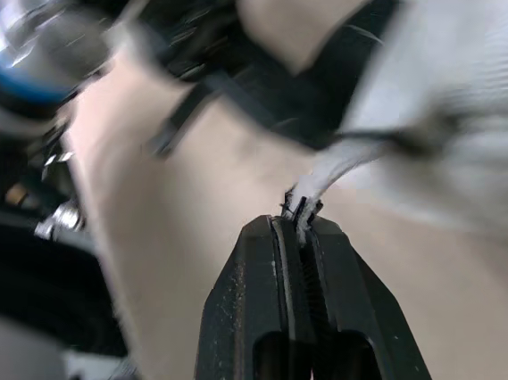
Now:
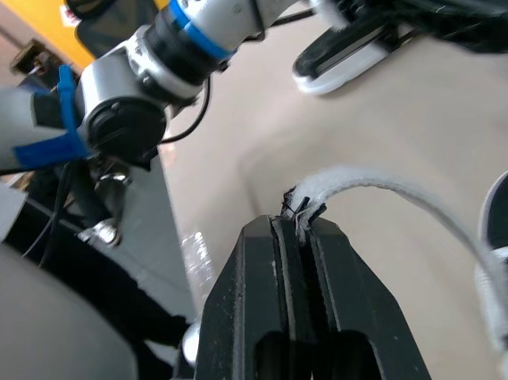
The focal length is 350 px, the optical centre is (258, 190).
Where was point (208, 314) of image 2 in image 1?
on the gripper
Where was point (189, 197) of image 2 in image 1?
[91, 162]
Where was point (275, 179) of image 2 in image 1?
[165, 116]
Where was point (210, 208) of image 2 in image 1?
[110, 168]
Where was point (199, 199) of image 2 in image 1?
[100, 161]
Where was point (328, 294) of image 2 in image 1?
on the gripper
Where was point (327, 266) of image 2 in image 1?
on the gripper
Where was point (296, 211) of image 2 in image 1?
on the gripper
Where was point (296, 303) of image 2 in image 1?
on the gripper
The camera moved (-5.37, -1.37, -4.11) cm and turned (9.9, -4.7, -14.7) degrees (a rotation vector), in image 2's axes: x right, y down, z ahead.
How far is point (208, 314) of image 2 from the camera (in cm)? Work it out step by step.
Same point in image 1: it moves with the camera, so can't triangulate
Depth by eye ≈ 6.2 cm
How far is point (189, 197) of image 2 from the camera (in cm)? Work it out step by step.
Same point in image 1: (91, 162)
Lens distortion: small
Corrected for the turn = (91, 162) rotated by (-9.9, 4.7, 14.7) degrees = (130, 186)
Shift in x = 130 - 189 = -59 px
Pixels from centre = 130 - 258 = -128 px
Depth = (focal length · move right - pixels from centre · move ahead) / shift = (350 · (-5.37) - (-128) · (-4.11)) / (-59) = (-1879.5 - 526.08) / (-59) = -2405.58 / (-59) = 40.8 cm
